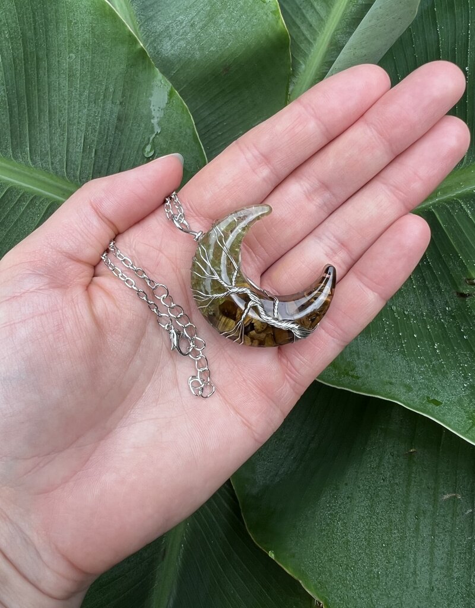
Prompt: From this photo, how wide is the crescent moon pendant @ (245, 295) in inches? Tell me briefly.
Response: The physical width of the crescent moon pendant @ (245, 295) comes out to 1.6 in.

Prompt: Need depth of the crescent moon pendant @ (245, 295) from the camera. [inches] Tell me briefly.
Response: Looking through the camera, the crescent moon pendant @ (245, 295) is about 9.9 in away.

